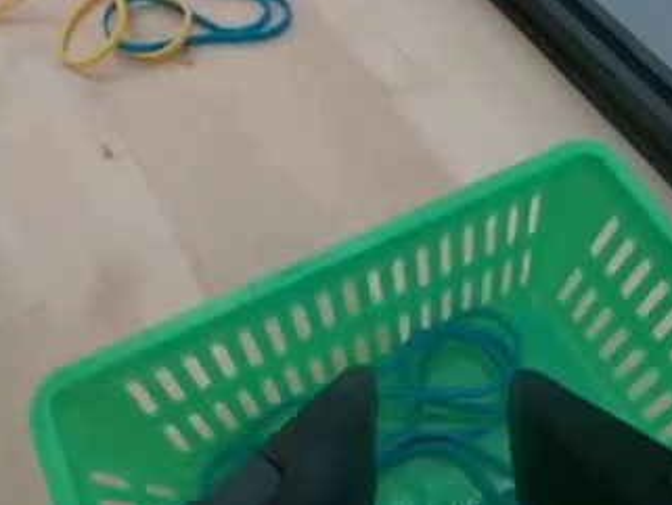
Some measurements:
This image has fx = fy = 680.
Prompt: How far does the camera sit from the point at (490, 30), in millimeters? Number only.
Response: 280

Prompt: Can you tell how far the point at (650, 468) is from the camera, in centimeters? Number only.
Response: 6.9

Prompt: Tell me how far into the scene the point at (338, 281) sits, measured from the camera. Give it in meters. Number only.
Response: 0.167

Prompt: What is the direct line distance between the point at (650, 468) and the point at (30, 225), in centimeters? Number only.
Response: 22.7

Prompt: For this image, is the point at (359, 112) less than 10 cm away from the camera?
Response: no

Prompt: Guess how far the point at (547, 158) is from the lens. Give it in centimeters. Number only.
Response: 17.3

